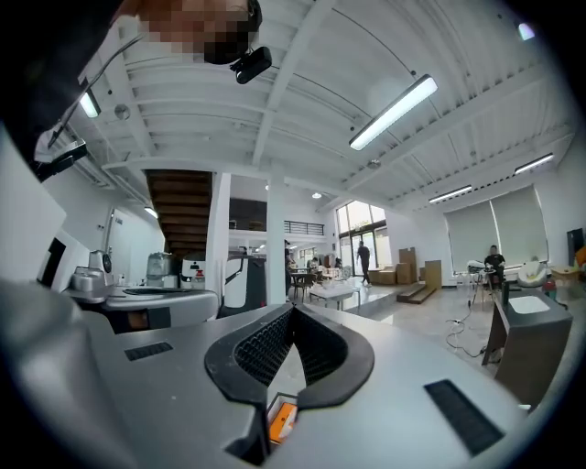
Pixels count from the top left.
Please tell me the depth of pixel (187,256) as seen from the camera.
Options: 1.50m | 2.14m | 4.37m | 3.06m
Answer:
2.14m
Please estimate how far pixel (264,201) lies from pixel (187,256).
Options: 12.12m | 25.32m | 5.80m
Answer:
5.80m
Depth reading at pixel (367,193)?
Options: 0.79m | 3.03m | 1.54m | 0.40m
Answer:
3.03m
Depth reading at pixel (390,172)?
Options: 3.60m | 2.27m
Answer:
2.27m
Estimate the camera's range to pixel (353,210).
Options: 6.06m | 10.35m | 3.55m
Answer:
6.06m
Camera distance of pixel (264,201)?
Options: 31.86m | 7.43m | 65.97m | 15.39m
Answer:
7.43m
Could you estimate how far pixel (341,113) is from the camera?
Options: 2.50m | 1.25m
Answer:
1.25m
